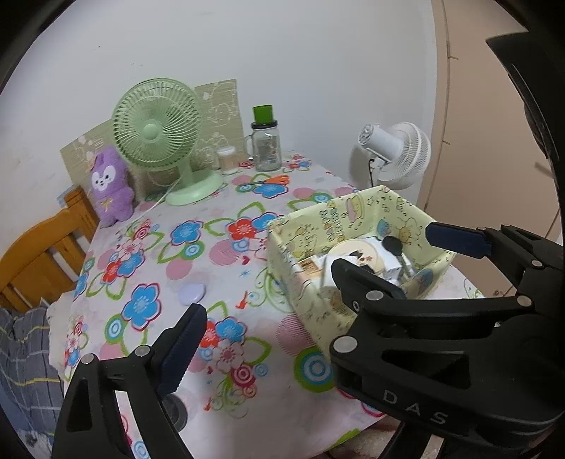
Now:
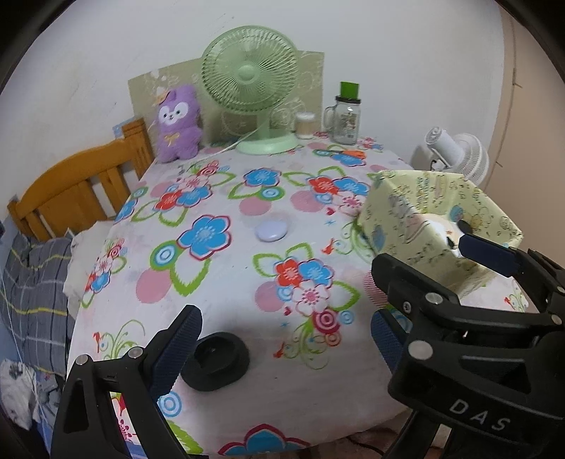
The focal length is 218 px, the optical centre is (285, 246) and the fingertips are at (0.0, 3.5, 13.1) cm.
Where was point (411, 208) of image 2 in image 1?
[294, 265]
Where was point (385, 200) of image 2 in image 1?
[276, 253]
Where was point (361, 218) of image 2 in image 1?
[270, 266]
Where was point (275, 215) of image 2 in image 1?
[195, 276]
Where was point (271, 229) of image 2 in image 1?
[190, 293]
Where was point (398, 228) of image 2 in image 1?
[290, 283]
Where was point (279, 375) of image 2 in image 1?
[210, 424]
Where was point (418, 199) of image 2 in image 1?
[329, 231]
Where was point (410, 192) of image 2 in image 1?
[314, 228]
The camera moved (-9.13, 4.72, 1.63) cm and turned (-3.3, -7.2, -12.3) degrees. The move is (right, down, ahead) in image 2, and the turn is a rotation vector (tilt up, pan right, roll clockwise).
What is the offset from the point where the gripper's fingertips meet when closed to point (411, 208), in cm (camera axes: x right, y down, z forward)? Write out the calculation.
Match in image 1: (294, 265)
Lens distortion: too large to triangulate
Depth by eye ≈ 18.1 cm
Right of the camera ≈ 12.1 cm
Down from the camera ≈ -3.7 cm
Offset = (right, down, depth) - fingertips = (12.1, -3.7, 18.1) - (0.0, 3.5, 13.1) = (12.1, -7.2, 5.0) cm
If I closed now, would that point be between the fingertips? no
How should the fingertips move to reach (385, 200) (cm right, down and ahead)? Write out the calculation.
Match in image 1: (276, 253)
Lens distortion: too large to triangulate
Depth by eye ≈ 22.0 cm
Right of the camera ≈ 11.2 cm
Down from the camera ≈ -5.2 cm
Offset = (right, down, depth) - fingertips = (11.2, -5.2, 22.0) - (0.0, 3.5, 13.1) = (11.2, -8.7, 8.9) cm
If I closed now, would that point be between the fingertips? no
